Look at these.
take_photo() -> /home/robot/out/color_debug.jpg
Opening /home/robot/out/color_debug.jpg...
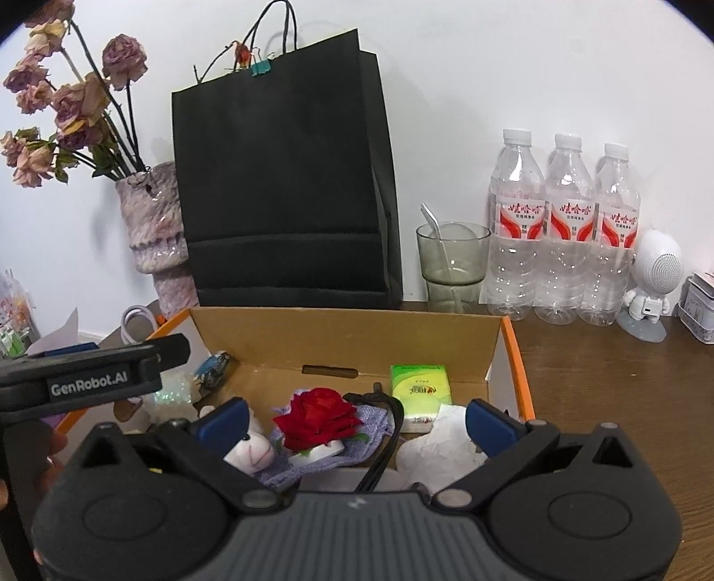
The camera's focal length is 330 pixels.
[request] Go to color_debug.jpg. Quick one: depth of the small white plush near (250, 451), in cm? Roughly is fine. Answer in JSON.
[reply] {"value_cm": 21}
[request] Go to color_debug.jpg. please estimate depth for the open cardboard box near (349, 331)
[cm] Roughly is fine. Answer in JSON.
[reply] {"value_cm": 31}
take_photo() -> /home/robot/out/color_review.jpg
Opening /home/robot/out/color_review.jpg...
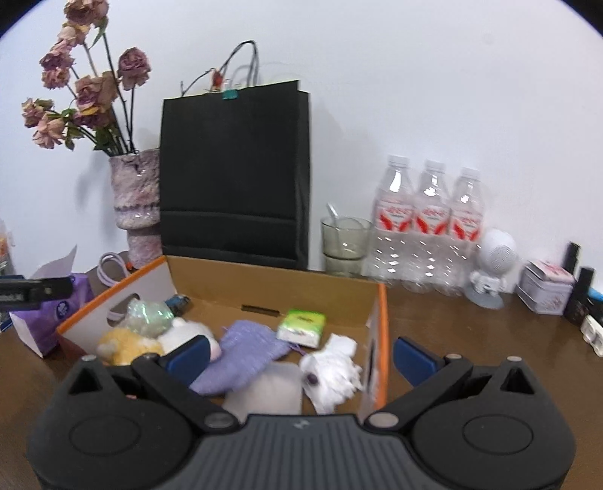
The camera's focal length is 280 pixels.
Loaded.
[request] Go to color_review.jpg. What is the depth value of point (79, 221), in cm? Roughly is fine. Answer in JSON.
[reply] {"value_cm": 67}
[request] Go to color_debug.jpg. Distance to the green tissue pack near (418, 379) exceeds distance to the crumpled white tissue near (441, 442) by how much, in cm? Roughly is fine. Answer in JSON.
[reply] {"value_cm": 7}
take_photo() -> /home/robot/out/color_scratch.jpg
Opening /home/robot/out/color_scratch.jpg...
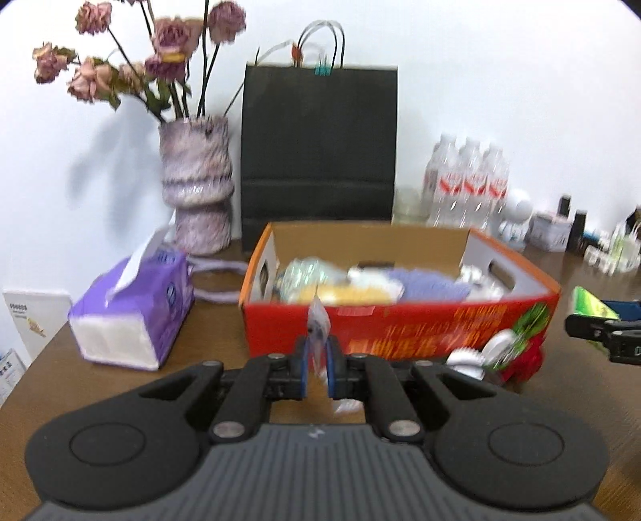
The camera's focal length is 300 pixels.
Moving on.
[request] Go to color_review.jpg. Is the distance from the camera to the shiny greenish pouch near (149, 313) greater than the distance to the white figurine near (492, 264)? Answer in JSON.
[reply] {"value": false}
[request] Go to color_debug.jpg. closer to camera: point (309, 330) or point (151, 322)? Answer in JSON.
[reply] {"value": "point (309, 330)"}
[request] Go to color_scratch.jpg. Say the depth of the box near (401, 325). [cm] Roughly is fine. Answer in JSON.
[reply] {"value_cm": 24}
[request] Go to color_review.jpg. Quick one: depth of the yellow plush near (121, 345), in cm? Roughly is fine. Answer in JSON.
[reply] {"value_cm": 23}
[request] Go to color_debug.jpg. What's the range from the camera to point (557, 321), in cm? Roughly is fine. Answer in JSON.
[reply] {"value_cm": 37}
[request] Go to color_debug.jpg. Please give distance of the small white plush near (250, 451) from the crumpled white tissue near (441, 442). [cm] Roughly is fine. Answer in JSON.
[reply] {"value_cm": 13}
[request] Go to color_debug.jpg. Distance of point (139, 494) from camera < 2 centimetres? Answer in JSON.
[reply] {"value": false}
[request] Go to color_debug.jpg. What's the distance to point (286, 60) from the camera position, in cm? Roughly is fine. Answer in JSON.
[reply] {"value_cm": 26}
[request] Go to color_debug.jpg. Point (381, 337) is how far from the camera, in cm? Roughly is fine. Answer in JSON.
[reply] {"value_cm": 30}
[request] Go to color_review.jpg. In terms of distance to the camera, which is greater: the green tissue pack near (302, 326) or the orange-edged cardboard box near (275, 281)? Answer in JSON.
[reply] {"value": "orange-edged cardboard box"}
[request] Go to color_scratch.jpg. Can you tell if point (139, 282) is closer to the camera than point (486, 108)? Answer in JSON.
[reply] {"value": true}
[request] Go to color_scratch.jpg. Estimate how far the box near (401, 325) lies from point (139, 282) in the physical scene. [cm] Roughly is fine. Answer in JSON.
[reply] {"value_cm": 25}
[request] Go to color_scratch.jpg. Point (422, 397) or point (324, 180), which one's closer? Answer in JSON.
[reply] {"value": "point (422, 397)"}
